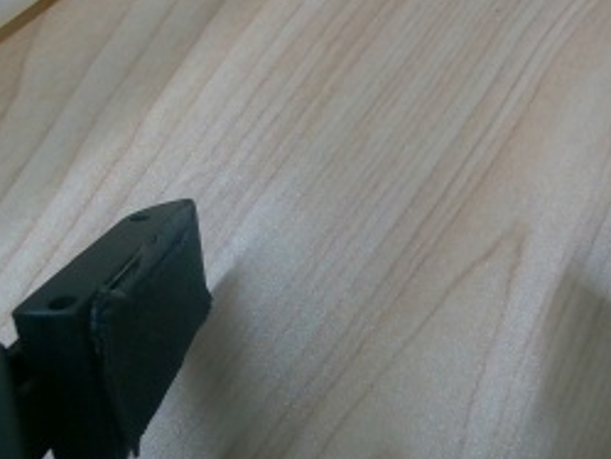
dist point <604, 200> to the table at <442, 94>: 1.7 in
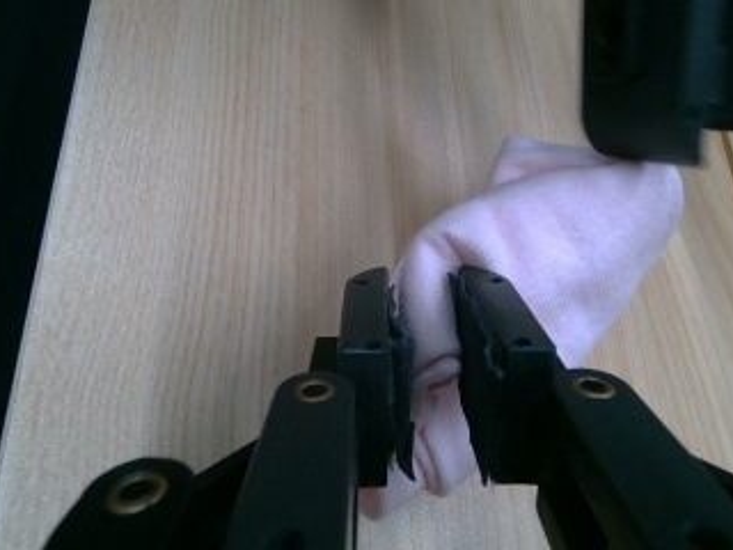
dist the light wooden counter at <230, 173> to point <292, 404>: 3.3 in
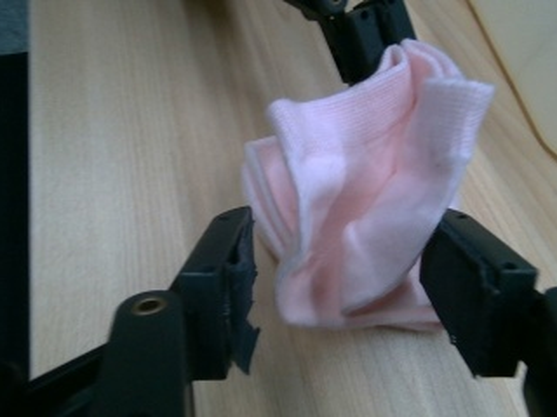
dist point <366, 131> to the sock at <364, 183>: 0.5 in
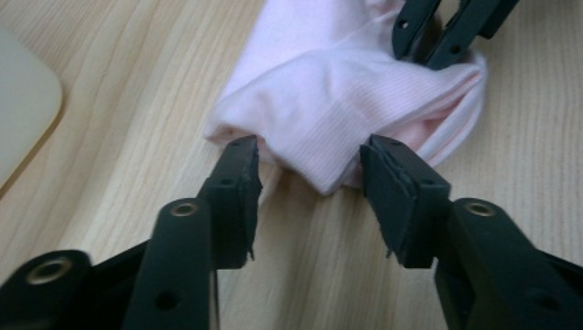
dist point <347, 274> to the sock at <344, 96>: 2.3 in
